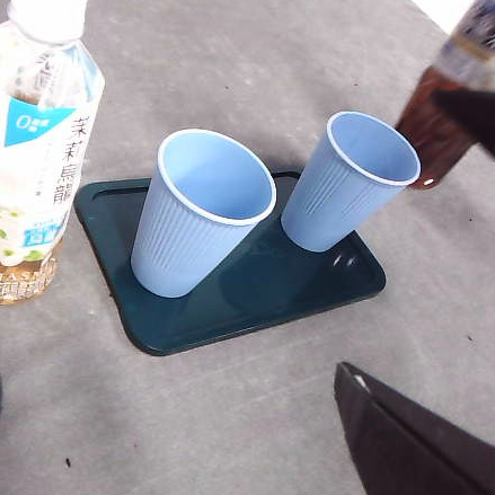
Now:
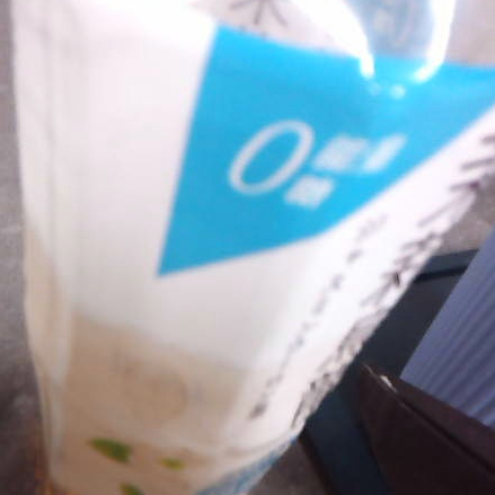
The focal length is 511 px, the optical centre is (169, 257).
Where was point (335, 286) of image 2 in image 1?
[48, 152]
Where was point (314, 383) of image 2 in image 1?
[57, 188]
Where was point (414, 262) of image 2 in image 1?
[73, 150]
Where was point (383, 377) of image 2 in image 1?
on the gripper
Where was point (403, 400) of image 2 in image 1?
on the gripper
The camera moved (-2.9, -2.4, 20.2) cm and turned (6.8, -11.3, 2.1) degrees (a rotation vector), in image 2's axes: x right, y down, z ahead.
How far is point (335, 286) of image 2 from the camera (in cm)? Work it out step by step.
Same point in image 1: (48, 152)
Lens distortion: small
Corrected for the turn = (48, 152) rotated by (-6.8, 11.3, -2.1) degrees = (150, 219)
Disparity in x = 150 - 335 = -185 px
Pixels from centre = 150 - 169 = -19 px
Depth = (focal length · move right - pixels from centre · move ahead) / disparity = (511 · (-2.9) - (-19) · 20.2) / (-185) = (-1481.9 - (-383.8)) / (-185) = -1098.1 / (-185) = 5.9 cm
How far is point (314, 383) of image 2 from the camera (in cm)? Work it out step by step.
Same point in image 1: (57, 188)
Lens distortion: small
Corrected for the turn = (57, 188) rotated by (-6.8, 11.3, -2.1) degrees = (159, 252)
Disparity in x = 159 - 314 = -155 px
Pixels from centre = 159 - 169 = -10 px
Depth = (focal length · move right - pixels from centre · move ahead) / disparity = (511 · (-2.9) - (-10) · 20.2) / (-155) = (-1481.9 - (-202)) / (-155) = -1279.9 / (-155) = 8.3 cm
